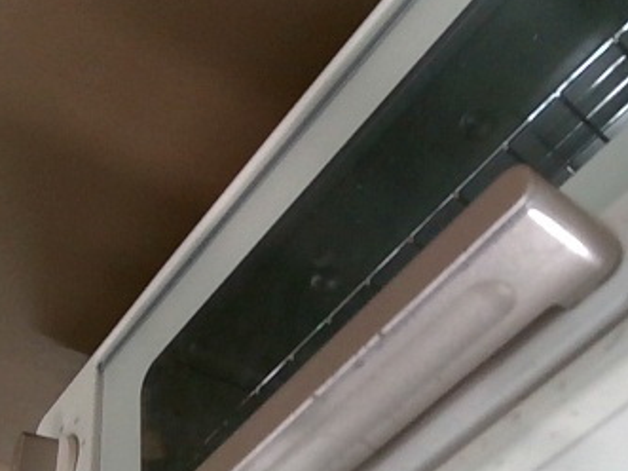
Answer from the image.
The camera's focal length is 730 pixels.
how far away is the surface at (351,124) from the camera in this shot
Reply in plain English.
=> From the viewpoint of this photo, the surface at (351,124) is 26.0 cm away.
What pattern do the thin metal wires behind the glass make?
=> They form a grid of long bars and crosspieces.
Compute the depth of the handle seen at (376,376) in camera coordinates. Reply in plain English.
=> The camera sees the handle seen at (376,376) at a depth of 14.8 cm.
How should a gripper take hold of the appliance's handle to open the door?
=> Grip around the bar and pull gently.
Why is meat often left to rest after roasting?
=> Resting helps the meat keep its juices when it is cut.
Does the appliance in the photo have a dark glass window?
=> Yes, it has a dark glass window set in a pale frame.
Am I right that the surface at (194,340) is closer to the camera than the surface at (443,447), or not? True or false?
=> False.
Say the depth of the surface at (16,141). Reply in plain English.
=> The range from the camera to the surface at (16,141) is 30.6 cm.
